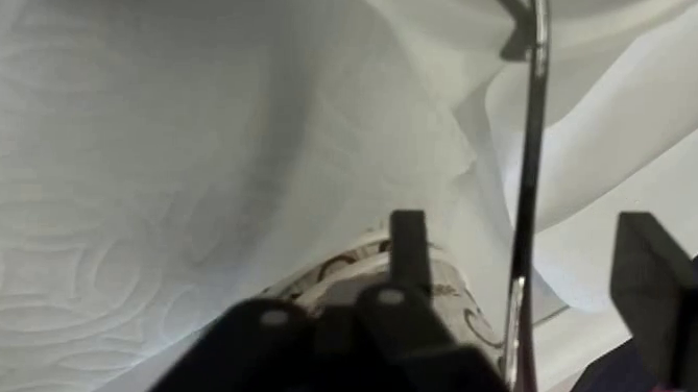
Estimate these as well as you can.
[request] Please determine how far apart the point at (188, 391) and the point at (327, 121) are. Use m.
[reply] 0.107
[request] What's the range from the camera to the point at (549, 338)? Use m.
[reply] 0.398
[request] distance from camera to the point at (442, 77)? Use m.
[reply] 0.231
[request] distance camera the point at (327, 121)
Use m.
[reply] 0.198
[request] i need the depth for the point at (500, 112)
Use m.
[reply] 0.243
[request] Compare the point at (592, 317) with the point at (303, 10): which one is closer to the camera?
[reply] point at (303, 10)
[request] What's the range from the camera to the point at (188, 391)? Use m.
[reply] 0.102
